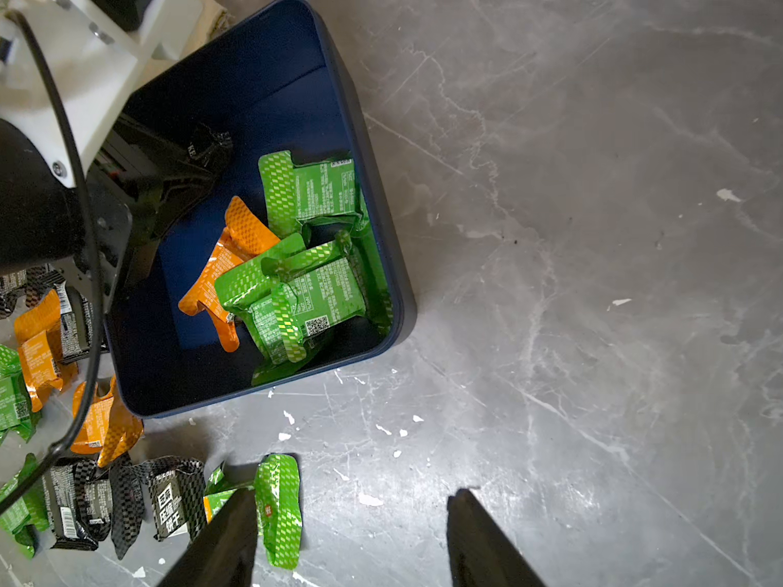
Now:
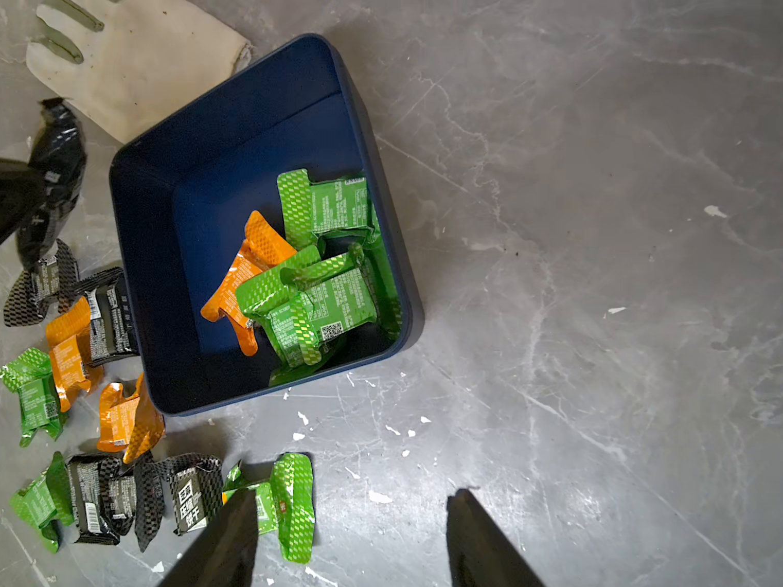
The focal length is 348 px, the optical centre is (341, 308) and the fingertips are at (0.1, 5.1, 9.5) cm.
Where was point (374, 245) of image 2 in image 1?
[362, 233]
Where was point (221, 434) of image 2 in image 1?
[203, 435]
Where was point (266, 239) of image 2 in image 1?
[247, 227]
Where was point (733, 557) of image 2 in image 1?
[739, 560]
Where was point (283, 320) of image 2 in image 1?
[265, 314]
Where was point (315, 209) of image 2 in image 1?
[299, 194]
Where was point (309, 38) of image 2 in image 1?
[289, 3]
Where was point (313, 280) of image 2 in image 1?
[296, 271]
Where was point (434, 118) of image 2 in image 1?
[427, 94]
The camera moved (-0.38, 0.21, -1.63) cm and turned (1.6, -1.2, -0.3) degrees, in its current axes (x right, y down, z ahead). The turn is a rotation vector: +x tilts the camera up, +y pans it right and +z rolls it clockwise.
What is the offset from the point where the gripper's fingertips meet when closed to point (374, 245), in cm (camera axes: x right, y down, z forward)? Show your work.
Same point in image 1: (362, 233)
Lens distortion: small
With the camera's turn undone = (362, 233) rotated by (-1.6, 1.2, 0.3) degrees = (370, 243)
Shift in x = 370 - 374 = -4 px, too small to triangulate
Depth by eye ≈ 23.6 cm
Right of the camera ≈ 2.2 cm
Down from the camera ≈ -4.0 cm
Offset = (right, down, depth) - fingertips = (2.2, -4.0, 23.6) - (0.1, 5.1, 9.5) = (2.1, -9.1, 14.1) cm
Between the fingers? no
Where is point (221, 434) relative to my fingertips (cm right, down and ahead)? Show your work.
Same point in image 1: (203, 435)
Lens distortion: small
With the camera's turn undone = (203, 435) rotated by (-1.6, 1.2, 0.3) degrees = (209, 444)
Shift in x = 209 - 221 = -12 px
Pixels from centre = 209 - 341 = -132 px
Depth = (focal length · move right - pixels from centre · move ahead) / shift = (348 · (-0.38) - (-132) · (-1.63)) / (-12) = (-132.24 - 215.16) / (-12) = -347.4 / (-12) = 28.9 cm
Right of the camera ≈ -10.0 cm
Down from the camera ≈ 9.8 cm
Offset = (right, down, depth) - fingertips = (-10.0, 9.8, 28.9) - (0.1, 5.1, 9.5) = (-10.1, 4.7, 19.4) cm
Between the fingers? no
